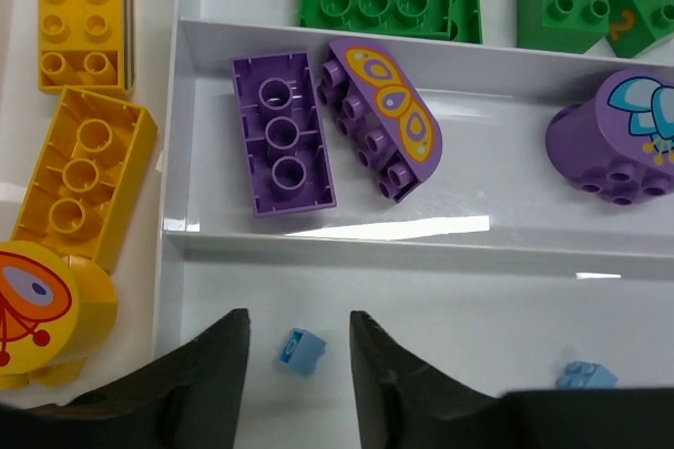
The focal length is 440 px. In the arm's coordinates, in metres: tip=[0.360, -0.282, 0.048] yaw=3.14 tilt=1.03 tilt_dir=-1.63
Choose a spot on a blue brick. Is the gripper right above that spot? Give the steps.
Blue brick: at (300, 354)
Spot straight below the gripper: (300, 322)
Gap right in the picture: about 0.000 m
Gap up in the picture: about -0.013 m
Picture right, in the arm's axes = (cos(yaw), sin(yaw)) = (cos(3.14), sin(3.14)) = (-1.000, 0.002)
Picture up, in the arm's axes = (-sin(yaw), cos(yaw)) = (-0.002, -1.000)
Move = gap right * picture right + gap up * picture up = 0.000 * (-1.000, 0.002) + (-0.013) * (-0.002, -1.000) = (0.000, 0.013) m
New position = tip + move = (0.360, -0.282) + (0.000, 0.013) = (0.360, -0.269) m
Length of the move = sqrt(0.000^2 + 0.013^2) = 0.013 m
Lined up (within 0.02 m)? 0.013 < 0.02, so yes
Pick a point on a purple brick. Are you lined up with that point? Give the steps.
Purple brick: at (281, 124)
Spot straight below the gripper: (300, 322)
Gap right in the picture: about -0.008 m
Gap up in the picture: about 0.075 m
Picture right, in the arm's axes = (cos(yaw), sin(yaw)) = (cos(3.14), sin(3.14)) = (-1.000, 0.002)
Picture up, in the arm's axes = (-sin(yaw), cos(yaw)) = (-0.002, -1.000)
Move = gap right * picture right + gap up * picture up = -0.008 * (-1.000, 0.002) + 0.075 * (-0.002, -1.000) = (0.008, -0.075) m
New position = tip + move = (0.360, -0.282) + (0.008, -0.075) = (0.368, -0.357) m
Length of the move = sqrt(0.008^2 + (-0.075)^2) = 0.075 m
Lined up (within 0.02 m)? 0.075 >= 0.02, so no
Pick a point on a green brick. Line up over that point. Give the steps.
Green brick: at (552, 24)
Spot straight below the gripper: (300, 322)
Gap right in the picture: about 0.109 m
Gap up in the picture: about 0.127 m
Picture right, in the arm's axes = (cos(yaw), sin(yaw)) = (cos(3.14), sin(3.14)) = (-1.000, 0.002)
Picture up, in the arm's axes = (-sin(yaw), cos(yaw)) = (-0.002, -1.000)
Move = gap right * picture right + gap up * picture up = 0.109 * (-1.000, 0.002) + 0.127 * (-0.002, -1.000) = (-0.109, -0.127) m
New position = tip + move = (0.360, -0.282) + (-0.109, -0.127) = (0.251, -0.409) m
Length of the move = sqrt((-0.109)^2 + (-0.127)^2) = 0.167 m
Lined up before the move (within 0.02 m)? 0.167 >= 0.02, so no
